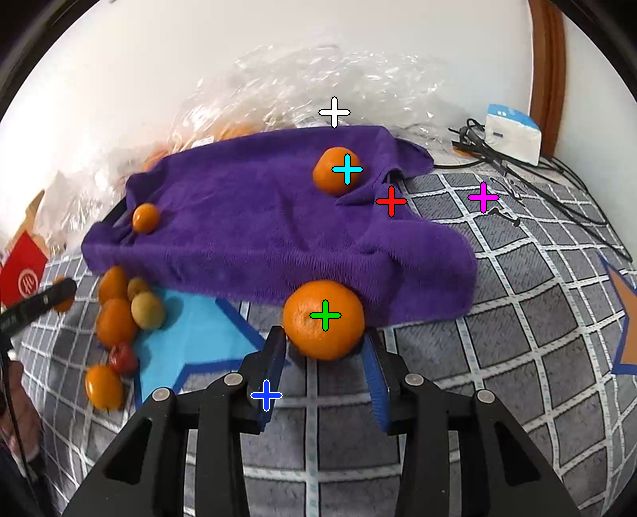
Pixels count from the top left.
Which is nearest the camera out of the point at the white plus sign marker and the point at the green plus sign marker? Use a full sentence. Comparing the point at the white plus sign marker and the point at the green plus sign marker, the smaller distance from the camera belongs to the point at the green plus sign marker.
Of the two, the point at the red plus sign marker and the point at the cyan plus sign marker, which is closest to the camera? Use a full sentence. Of the point at the red plus sign marker and the point at the cyan plus sign marker, the one in front from the camera's view is the point at the red plus sign marker.
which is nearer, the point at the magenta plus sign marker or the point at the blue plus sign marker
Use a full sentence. From the camera's viewpoint, the closer of the point at the magenta plus sign marker and the point at the blue plus sign marker is the point at the blue plus sign marker.
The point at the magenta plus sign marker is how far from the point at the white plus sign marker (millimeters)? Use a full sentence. Taking depth into account, the point at the white plus sign marker and the point at the magenta plus sign marker are 214 millimeters apart.
